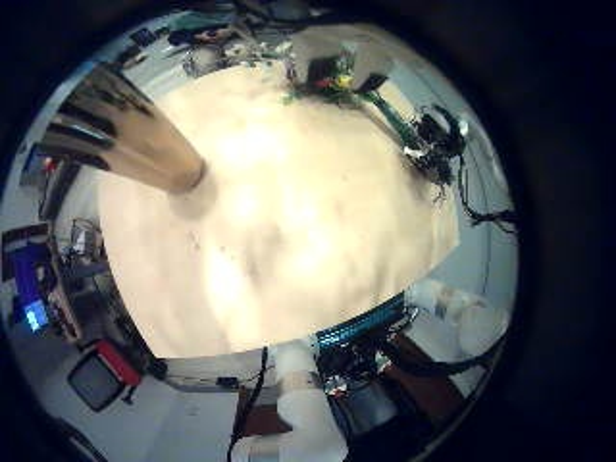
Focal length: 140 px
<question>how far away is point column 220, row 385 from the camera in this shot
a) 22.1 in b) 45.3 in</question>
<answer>b</answer>
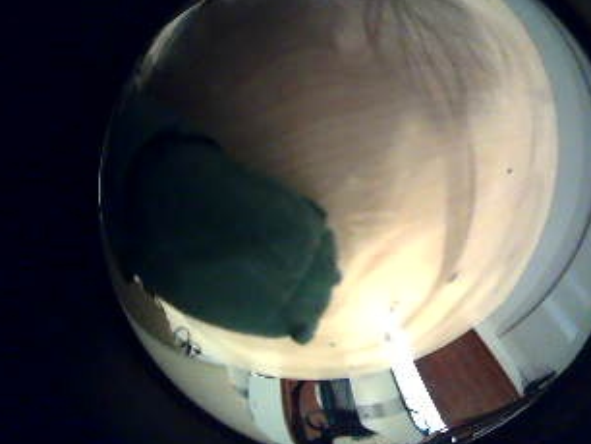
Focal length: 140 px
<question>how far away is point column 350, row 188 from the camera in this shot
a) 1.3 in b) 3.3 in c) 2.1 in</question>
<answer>a</answer>
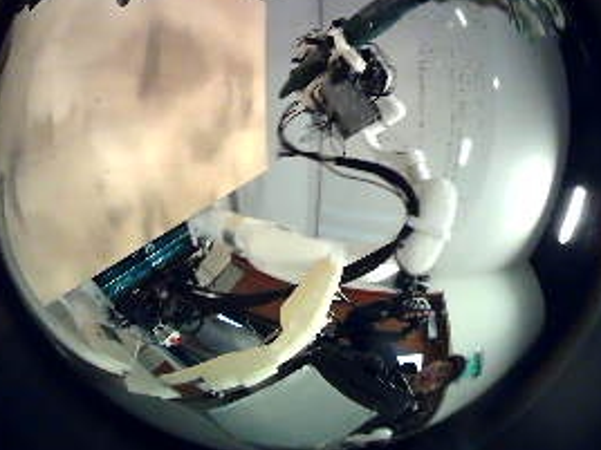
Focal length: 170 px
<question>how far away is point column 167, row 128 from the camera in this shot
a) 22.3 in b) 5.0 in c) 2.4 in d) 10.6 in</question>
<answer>d</answer>
